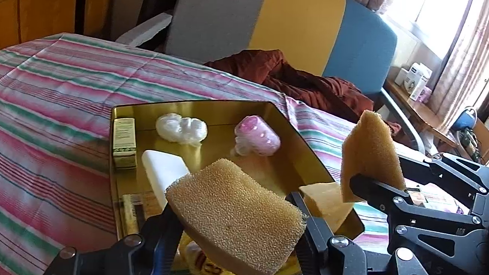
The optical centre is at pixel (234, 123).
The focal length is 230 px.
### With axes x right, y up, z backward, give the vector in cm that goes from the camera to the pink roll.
(2.7, 0.2, -32.5)

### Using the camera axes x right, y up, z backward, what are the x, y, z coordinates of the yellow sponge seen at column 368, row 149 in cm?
(10.6, -1.1, -16.2)

